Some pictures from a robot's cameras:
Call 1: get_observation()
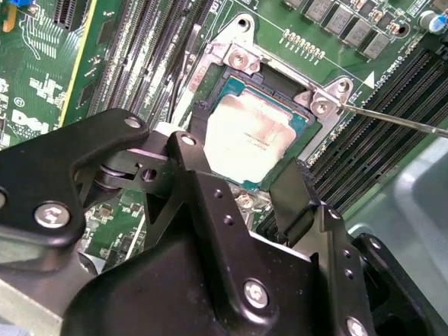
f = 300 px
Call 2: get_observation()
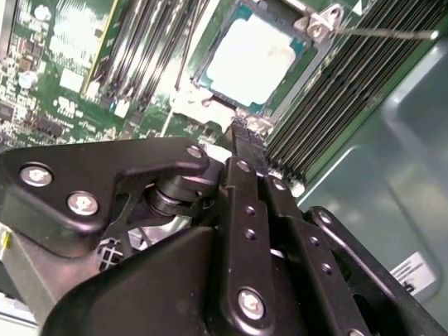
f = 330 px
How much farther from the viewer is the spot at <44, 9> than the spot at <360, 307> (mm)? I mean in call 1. 54mm
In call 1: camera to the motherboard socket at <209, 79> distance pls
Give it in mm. 144mm
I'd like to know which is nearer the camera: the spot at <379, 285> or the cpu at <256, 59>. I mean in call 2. the spot at <379, 285>
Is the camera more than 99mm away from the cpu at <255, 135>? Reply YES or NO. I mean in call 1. YES
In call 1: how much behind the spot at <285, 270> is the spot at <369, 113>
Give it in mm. 49mm
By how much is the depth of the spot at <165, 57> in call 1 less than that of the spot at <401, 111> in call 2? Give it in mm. 68mm
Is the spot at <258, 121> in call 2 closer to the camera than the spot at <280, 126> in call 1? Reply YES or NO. NO
